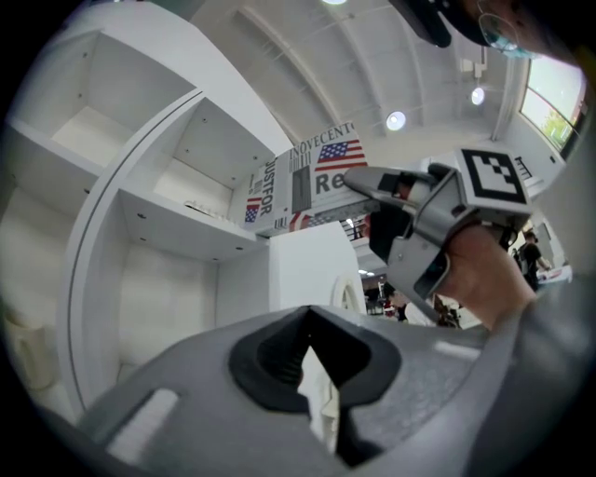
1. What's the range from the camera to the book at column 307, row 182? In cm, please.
Around 20.4 cm.
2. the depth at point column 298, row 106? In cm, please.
Approximately 260.2 cm.
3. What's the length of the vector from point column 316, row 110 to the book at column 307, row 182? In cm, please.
It comes to 387.3 cm.
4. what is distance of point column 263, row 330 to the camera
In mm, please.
Point column 263, row 330 sits about 68 mm away.
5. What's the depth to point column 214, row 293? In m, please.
0.352 m.
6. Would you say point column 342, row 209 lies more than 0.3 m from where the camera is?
Nope.
